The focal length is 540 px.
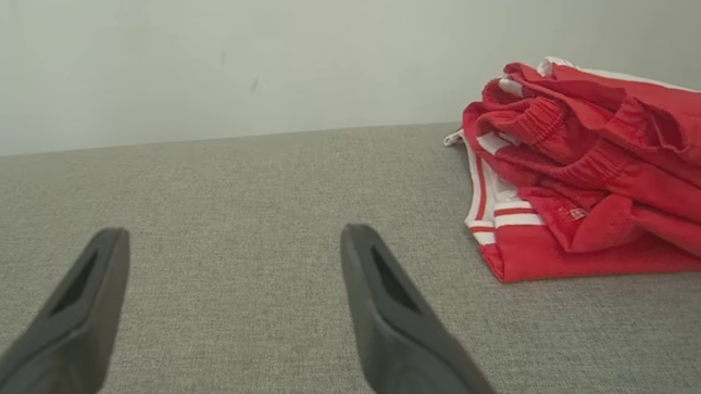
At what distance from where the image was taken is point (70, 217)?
33.1cm

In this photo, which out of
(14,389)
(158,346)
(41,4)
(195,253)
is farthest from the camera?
(41,4)

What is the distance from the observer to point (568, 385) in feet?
0.757

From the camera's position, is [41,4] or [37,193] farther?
[41,4]

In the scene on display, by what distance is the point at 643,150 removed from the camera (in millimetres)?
262

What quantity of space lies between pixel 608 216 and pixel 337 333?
0.133m

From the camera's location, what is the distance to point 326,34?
0.550 m

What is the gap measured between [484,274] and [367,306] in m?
0.202

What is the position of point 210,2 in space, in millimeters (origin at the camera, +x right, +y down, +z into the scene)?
(-140, -198, 526)

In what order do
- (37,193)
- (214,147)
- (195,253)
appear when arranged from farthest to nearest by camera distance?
1. (214,147)
2. (37,193)
3. (195,253)

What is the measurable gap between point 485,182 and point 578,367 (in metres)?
0.122

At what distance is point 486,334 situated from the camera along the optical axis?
250mm

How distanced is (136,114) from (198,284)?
375mm

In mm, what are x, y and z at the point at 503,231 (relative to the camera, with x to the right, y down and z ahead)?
(75, 17, 287)

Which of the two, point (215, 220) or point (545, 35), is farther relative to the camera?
point (545, 35)

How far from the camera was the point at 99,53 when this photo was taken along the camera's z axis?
0.543 m

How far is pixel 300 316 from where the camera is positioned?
0.257 m

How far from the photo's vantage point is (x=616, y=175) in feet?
0.888

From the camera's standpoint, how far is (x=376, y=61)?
1.861 feet

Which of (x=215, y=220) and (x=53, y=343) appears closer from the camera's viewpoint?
(x=53, y=343)

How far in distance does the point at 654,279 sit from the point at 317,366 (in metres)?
0.166

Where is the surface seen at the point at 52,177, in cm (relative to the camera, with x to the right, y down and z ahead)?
(-22.9, -1.5, 38.5)

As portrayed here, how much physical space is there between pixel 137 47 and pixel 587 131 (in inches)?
17.65
